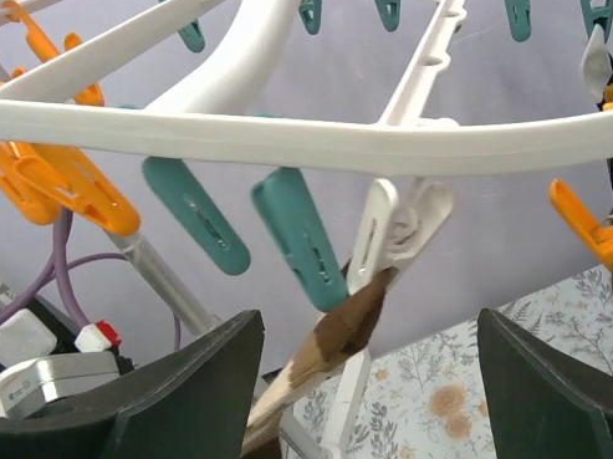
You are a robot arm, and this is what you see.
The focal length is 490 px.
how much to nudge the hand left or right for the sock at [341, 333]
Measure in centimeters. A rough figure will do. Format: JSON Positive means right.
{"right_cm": -1}

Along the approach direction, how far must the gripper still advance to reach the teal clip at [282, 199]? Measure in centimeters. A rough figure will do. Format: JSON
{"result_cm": 4}

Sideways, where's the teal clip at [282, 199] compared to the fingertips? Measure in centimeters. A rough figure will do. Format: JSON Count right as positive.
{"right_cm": -3}

